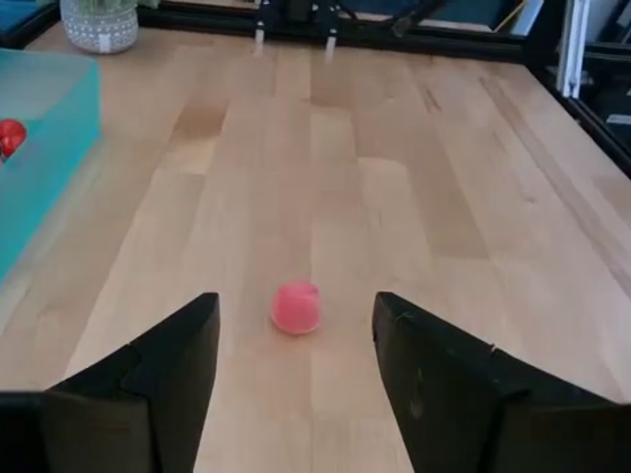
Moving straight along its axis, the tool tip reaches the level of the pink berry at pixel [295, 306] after 133 mm.
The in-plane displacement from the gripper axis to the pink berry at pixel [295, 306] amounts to 11 mm right and 70 mm down.
